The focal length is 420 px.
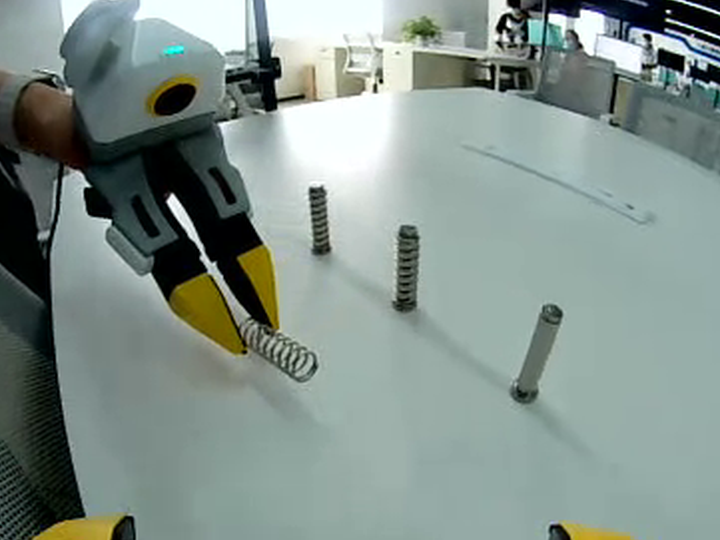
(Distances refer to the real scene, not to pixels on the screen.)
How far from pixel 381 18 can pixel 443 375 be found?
17.442 ft

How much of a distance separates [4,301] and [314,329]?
26.8cm

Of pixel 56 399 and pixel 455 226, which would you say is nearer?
pixel 56 399

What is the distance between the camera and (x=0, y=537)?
0.408ft

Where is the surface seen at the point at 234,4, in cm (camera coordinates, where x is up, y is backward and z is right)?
(73.8, -95.8, -31.9)

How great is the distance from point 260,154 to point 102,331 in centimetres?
39.1

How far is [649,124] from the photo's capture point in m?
0.871

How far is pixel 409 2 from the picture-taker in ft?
14.887

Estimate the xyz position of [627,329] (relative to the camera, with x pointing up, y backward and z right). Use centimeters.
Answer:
(-3.7, -26.7, 19.9)

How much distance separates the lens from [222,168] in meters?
0.230

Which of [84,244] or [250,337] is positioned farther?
[84,244]

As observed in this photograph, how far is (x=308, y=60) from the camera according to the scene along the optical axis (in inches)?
177.56

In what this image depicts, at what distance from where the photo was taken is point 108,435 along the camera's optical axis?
19.2 centimetres

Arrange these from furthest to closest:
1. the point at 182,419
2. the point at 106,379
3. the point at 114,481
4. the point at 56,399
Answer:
the point at 56,399, the point at 106,379, the point at 182,419, the point at 114,481

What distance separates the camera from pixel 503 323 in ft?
0.894

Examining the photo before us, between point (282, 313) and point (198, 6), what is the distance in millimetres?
4582

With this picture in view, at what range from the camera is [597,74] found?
6.409 ft

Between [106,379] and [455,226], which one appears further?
[455,226]

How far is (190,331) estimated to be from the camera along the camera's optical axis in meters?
0.268

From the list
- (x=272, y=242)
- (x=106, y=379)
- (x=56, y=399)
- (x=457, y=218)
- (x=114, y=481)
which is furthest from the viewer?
(x=457, y=218)

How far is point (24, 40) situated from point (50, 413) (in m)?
4.840

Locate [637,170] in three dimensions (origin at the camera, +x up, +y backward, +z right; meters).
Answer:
(0.184, -0.598, 0.470)
